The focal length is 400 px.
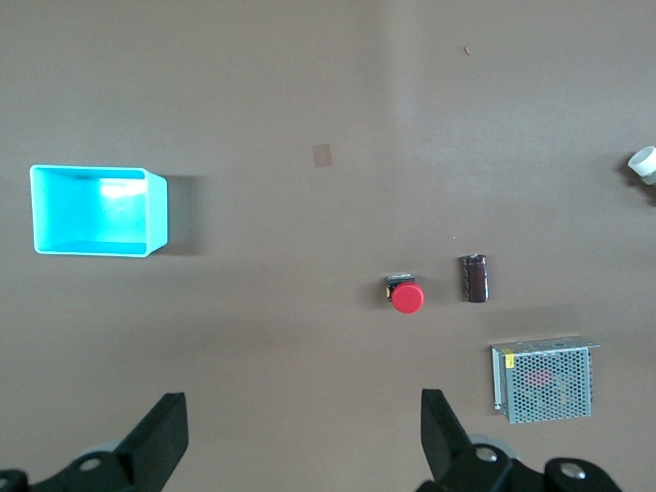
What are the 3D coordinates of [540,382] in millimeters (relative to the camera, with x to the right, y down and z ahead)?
(280, 177, 527)

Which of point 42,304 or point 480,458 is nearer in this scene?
point 480,458

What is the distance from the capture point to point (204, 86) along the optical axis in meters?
0.534

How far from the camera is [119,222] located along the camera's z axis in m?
0.558

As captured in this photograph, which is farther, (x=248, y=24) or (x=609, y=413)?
(x=609, y=413)

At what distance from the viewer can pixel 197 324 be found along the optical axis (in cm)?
57.2

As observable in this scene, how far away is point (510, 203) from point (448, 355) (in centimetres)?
22.9

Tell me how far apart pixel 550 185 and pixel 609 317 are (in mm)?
206

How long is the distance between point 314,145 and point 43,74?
382 millimetres

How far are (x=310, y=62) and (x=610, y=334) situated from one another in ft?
1.843

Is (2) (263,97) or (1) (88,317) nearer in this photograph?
(2) (263,97)

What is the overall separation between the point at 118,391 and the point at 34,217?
10.76 inches

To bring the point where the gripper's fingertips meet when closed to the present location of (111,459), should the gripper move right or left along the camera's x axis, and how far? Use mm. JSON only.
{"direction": "left", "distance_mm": 49}

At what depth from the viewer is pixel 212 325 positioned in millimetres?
571

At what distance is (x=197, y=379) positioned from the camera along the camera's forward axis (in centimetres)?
58.1

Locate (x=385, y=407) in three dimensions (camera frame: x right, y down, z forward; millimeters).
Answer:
(80, 229, 578)

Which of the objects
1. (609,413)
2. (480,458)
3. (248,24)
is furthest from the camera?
(609,413)

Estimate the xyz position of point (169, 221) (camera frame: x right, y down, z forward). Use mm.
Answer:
(-227, -40, 556)

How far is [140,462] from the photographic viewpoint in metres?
0.115

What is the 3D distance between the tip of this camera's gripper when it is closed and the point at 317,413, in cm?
45.4

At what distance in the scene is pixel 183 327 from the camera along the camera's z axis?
0.573 meters

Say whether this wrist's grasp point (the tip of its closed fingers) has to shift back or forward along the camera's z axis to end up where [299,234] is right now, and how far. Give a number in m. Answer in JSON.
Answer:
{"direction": "forward", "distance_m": 0.389}

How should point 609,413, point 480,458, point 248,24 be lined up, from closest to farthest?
point 480,458 → point 248,24 → point 609,413

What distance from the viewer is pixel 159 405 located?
0.454 feet

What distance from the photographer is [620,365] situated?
56.0 cm

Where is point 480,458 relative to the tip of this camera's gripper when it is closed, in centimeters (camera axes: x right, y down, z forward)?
(4.9, -0.8, -6.2)

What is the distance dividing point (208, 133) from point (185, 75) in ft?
0.273
